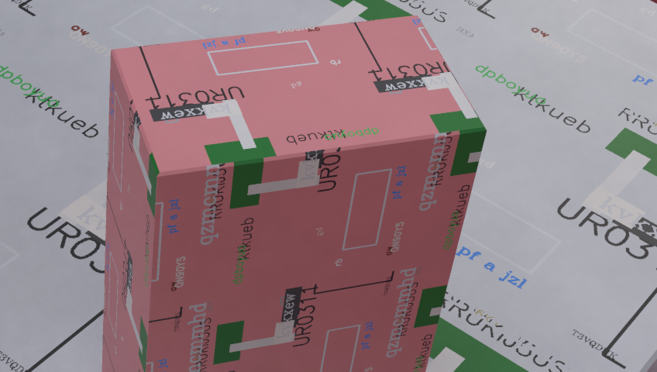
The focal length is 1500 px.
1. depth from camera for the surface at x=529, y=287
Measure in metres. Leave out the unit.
0.64
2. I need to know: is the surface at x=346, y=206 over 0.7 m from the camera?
No.
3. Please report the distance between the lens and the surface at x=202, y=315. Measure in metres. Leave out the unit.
0.46
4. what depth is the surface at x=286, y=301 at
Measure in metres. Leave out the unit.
0.47
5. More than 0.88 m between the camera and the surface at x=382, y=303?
No.
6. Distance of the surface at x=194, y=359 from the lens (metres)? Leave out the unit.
0.47
